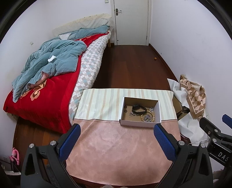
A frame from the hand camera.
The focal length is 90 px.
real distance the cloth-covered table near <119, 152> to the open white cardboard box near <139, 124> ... 6 inches
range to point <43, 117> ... 18 inches
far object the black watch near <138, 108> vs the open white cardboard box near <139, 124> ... the black watch
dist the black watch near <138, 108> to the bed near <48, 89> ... 25 inches
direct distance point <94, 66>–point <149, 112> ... 23 inches
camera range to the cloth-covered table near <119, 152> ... 13 inches
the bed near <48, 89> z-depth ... 20 inches
